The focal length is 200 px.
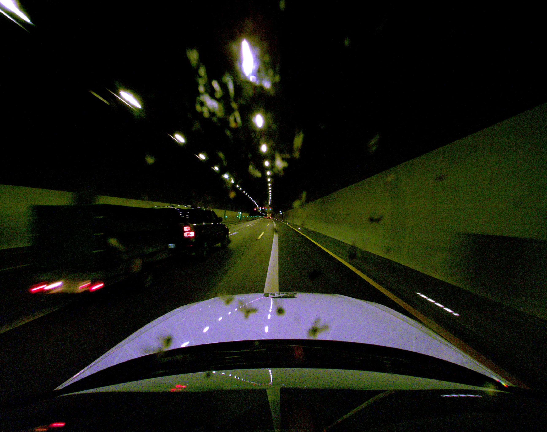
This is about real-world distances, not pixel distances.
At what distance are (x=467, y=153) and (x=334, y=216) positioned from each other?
10.1 m

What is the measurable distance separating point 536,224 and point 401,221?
3409 millimetres

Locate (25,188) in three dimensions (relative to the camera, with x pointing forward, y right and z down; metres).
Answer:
(10.31, -12.68, -1.33)

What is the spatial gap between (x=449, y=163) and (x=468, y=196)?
2.67 ft

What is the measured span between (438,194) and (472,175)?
0.95 meters

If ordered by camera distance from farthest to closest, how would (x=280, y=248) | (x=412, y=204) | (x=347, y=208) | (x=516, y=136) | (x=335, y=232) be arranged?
(x=335, y=232)
(x=347, y=208)
(x=280, y=248)
(x=412, y=204)
(x=516, y=136)

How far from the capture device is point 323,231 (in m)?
16.6

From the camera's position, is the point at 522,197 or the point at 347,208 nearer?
the point at 522,197

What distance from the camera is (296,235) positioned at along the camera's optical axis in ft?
50.9

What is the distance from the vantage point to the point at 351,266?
19.6 ft

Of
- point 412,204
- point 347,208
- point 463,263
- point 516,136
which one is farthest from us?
point 347,208

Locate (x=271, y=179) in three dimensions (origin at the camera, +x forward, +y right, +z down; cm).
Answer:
(3150, -94, -534)

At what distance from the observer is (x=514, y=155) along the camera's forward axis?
129 inches

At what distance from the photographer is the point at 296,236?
582 inches

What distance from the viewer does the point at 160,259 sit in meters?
5.43

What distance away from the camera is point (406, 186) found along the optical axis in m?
6.07

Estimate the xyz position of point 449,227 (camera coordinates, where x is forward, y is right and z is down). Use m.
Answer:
(4.66, 3.93, 0.30)

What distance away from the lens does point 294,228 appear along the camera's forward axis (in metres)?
23.5

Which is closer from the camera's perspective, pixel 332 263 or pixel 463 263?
pixel 463 263

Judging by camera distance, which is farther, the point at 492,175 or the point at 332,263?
the point at 332,263

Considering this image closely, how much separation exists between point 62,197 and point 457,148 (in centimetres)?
1827

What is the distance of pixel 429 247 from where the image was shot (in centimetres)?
523

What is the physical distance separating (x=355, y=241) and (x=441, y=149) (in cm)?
592
